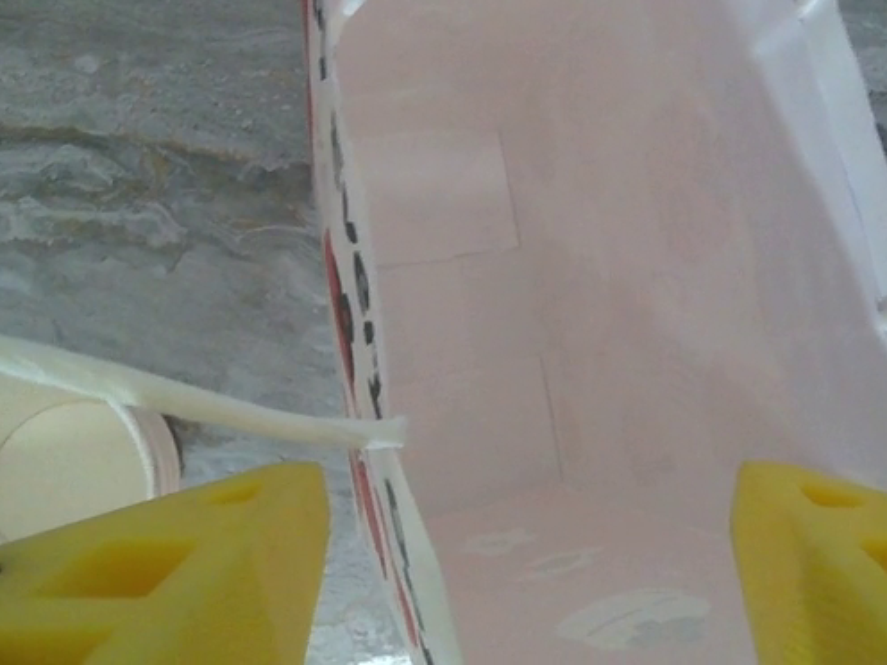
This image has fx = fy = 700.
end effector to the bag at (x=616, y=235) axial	196 mm
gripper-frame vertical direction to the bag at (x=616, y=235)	Down
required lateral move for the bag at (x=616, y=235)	Right
